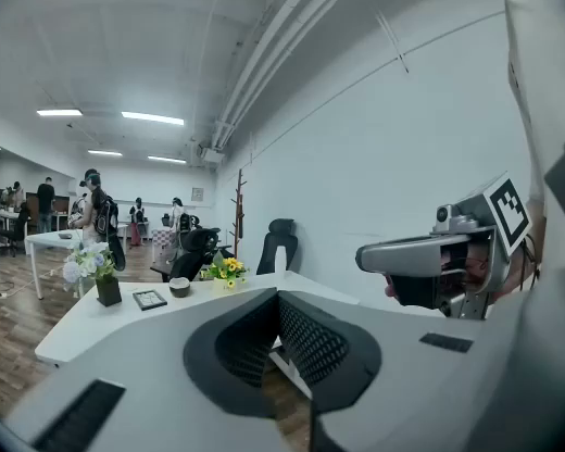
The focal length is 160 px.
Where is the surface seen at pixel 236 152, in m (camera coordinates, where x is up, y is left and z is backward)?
(1.724, 1.100, -3.522)

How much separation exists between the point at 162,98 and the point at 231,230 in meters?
3.435

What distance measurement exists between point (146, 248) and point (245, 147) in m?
4.542

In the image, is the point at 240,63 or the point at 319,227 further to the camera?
the point at 240,63

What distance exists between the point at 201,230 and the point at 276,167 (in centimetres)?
131.0

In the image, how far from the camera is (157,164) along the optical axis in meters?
4.779

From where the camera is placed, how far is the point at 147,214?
4787 millimetres

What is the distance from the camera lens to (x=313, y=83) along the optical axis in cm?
125.8

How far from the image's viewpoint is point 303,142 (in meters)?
1.438

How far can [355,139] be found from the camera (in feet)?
3.139

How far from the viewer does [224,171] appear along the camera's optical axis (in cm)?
450.1

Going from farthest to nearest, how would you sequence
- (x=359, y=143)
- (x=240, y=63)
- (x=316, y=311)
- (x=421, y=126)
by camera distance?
(x=240, y=63) → (x=359, y=143) → (x=421, y=126) → (x=316, y=311)

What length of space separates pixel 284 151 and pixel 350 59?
3.762 feet

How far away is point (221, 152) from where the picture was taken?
426.8 centimetres

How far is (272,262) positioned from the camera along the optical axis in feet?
5.110

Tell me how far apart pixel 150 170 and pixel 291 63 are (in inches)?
230.02

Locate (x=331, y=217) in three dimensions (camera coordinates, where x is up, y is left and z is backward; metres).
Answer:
(0.055, -0.362, -1.171)

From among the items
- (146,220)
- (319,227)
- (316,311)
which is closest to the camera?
(316,311)

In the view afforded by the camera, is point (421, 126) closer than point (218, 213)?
Yes

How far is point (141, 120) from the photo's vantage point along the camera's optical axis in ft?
9.596

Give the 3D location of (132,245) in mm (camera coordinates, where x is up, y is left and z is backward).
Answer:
(-793, 4950, -4281)

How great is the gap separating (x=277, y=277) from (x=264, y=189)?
1.424 meters

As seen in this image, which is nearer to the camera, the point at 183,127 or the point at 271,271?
the point at 271,271
